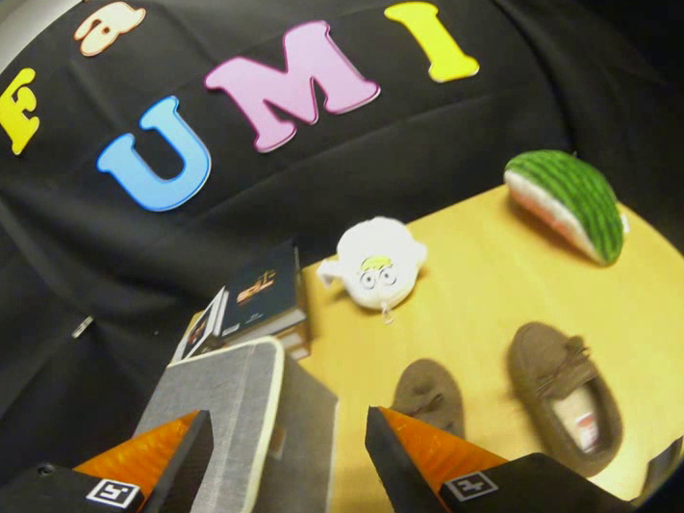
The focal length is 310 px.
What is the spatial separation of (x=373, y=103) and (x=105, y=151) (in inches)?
29.82

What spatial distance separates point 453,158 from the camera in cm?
81.1

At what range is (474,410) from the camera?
1.058ft

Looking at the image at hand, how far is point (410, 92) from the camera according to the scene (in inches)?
27.91

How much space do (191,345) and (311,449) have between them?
0.47 metres

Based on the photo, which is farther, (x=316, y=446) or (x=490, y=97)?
(x=490, y=97)

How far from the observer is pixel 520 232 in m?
0.55

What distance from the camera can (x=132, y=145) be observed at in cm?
68.9

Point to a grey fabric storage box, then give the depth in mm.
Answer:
[244, 428], 239 mm

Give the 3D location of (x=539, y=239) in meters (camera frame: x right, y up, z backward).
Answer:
(0.374, 0.047, -0.512)

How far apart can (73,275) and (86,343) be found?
0.28 m

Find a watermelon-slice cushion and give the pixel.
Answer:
(567, 204)

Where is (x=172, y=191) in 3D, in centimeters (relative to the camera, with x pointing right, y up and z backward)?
(-46.4, 22.4, -78.0)

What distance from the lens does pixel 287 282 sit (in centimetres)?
56.3

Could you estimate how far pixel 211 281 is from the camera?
0.93 metres

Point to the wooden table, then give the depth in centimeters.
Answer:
(495, 312), 43.7 centimeters

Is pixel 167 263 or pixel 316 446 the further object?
pixel 167 263

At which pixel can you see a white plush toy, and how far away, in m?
[376, 265], 0.536 m

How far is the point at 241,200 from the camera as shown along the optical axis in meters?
0.82

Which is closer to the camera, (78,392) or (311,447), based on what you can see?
(311,447)

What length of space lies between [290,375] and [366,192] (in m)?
0.64
